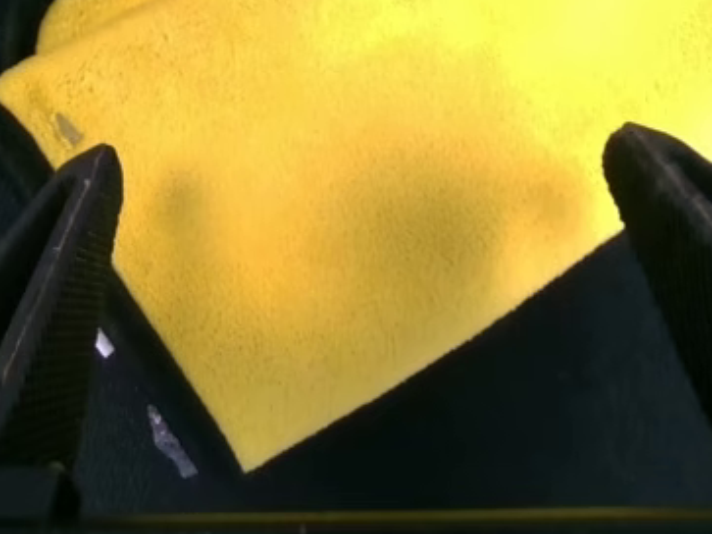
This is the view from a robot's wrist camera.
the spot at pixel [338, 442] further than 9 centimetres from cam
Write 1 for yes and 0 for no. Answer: 1
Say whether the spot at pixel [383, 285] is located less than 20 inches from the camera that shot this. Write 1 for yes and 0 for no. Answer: 1
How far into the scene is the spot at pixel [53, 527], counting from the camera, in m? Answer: ~0.054 metres.
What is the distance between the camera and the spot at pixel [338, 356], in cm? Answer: ~16.5 centimetres.
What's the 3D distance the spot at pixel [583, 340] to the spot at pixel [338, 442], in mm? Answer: ~89 millimetres.
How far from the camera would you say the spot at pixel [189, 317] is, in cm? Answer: ~15.6 centimetres.
